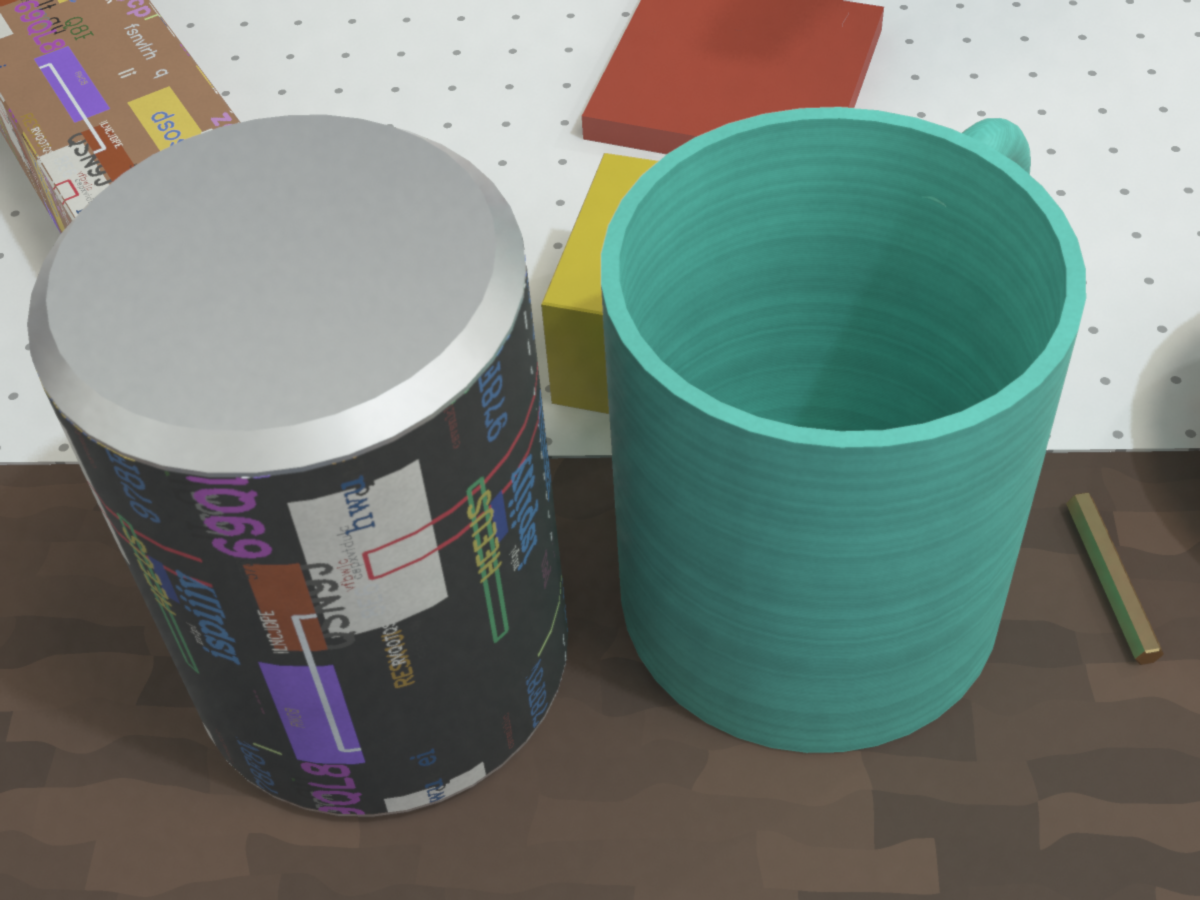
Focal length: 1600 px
how far away is the can at pixel column 320, row 449 from the camera in this shot
8.5 inches.

which one is more distant the tile at pixel column 727, row 66 or the mug at pixel column 834, row 332
The tile.

I'm trying to figure out how much farther back the spot at pixel column 377, row 114 is than the spot at pixel column 996, row 723. Any idea?
4.8 inches.

Distance of the spot at pixel column 546, row 607 from the lens?
11.3 inches.

Depth to the spot at pixel column 635, row 259, please.
10.7 inches.

dist the spot at pixel column 996, row 723 to the tile at pixel column 727, row 66?
7.7 inches.

How far does the spot at pixel column 822, row 37 lie from the point of view of this shot?
16.8 inches.

